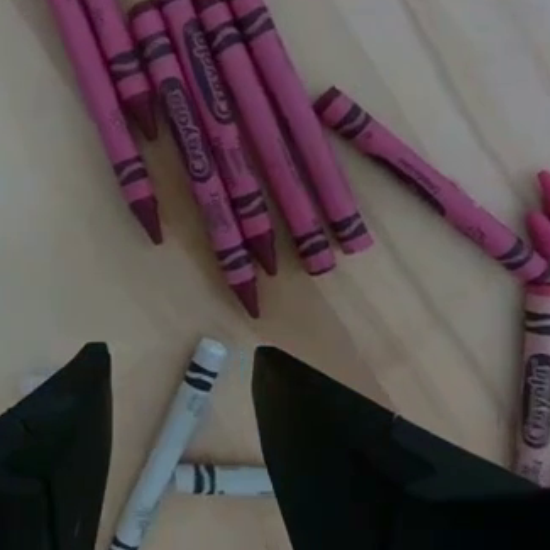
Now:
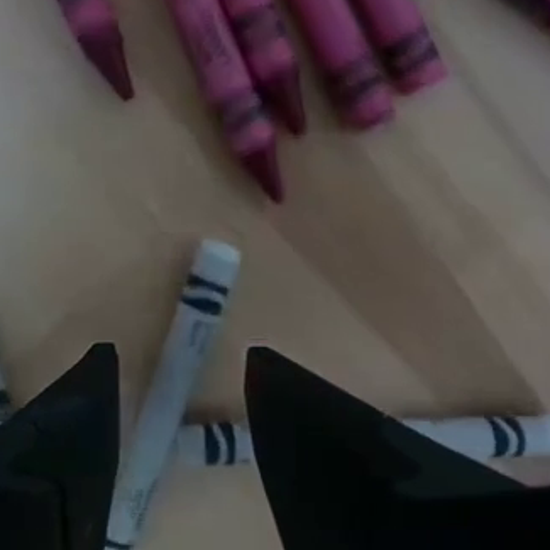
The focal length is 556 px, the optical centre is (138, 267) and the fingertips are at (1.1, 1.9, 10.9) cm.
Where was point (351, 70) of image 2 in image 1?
[309, 236]
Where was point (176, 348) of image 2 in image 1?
[178, 412]
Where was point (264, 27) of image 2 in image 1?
[253, 206]
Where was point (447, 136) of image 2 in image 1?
[374, 281]
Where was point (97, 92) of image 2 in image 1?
[138, 240]
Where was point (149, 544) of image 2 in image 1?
[151, 546]
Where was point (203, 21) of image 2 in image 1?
[213, 201]
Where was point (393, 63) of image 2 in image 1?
[337, 234]
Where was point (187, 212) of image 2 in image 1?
[193, 321]
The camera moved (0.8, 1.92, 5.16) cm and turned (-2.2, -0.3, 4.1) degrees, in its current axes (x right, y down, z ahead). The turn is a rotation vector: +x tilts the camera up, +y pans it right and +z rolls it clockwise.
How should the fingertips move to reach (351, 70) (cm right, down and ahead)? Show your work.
Same point in image 1: (309, 236)
Lens distortion: small
Corrected for the turn = (309, 236) rotated by (2.2, 0.3, -4.1) degrees = (309, 202)
Disparity in y = 202 - 70 = 132 px
Pixels from centre = 202 - 267 = -65 px
Depth = (focal length * move down - pixels from centre * move ahead) / disparity = (556 * 1.92 - (-65) * 5.16) / 132 = (1067.52 - (-335.4)) / 132 = 1402.92 / 132 = 10.6 cm
Right of the camera = (x - centre x) * depth / focal length = (351 - 138) * 10.6 / 556 = 4.1 cm
Down from the camera = (y - centre y) * depth / focal length = (70 - 267) * 10.6 / 556 = -3.8 cm
Offset = (right, down, depth) - fingertips = (4.1, -3.8, 10.6) - (1.1, 1.9, 10.9) = (3.0, -5.7, -0.3) cm
Between the fingers? no
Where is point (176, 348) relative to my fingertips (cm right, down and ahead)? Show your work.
Same point in image 1: (178, 412)
Lens distortion: small
Corrected for the turn = (178, 412) rotated by (2.2, 0.3, -4.1) degrees = (190, 386)
Disparity in y = 386 - 348 = 38 px
Pixels from centre = 386 - 267 = 119 px
Depth = (focal length * move down - pixels from centre * move ahead) / disparity = (556 * 1.92 - 119 * 5.16) / 38 = (1067.52 - 614.04) / 38 = 453.48 / 38 = 11.9 cm
Right of the camera = (x - centre x) * depth / focal length = (176 - 138) * 11.9 / 556 = 0.8 cm
Down from the camera = (y - centre y) * depth / focal length = (348 - 267) * 11.9 / 556 = 1.7 cm
Offset = (right, down, depth) - fingertips = (0.8, 1.7, 11.9) - (1.1, 1.9, 10.9) = (-0.3, -0.2, 1.0) cm
Between the fingers? maybe
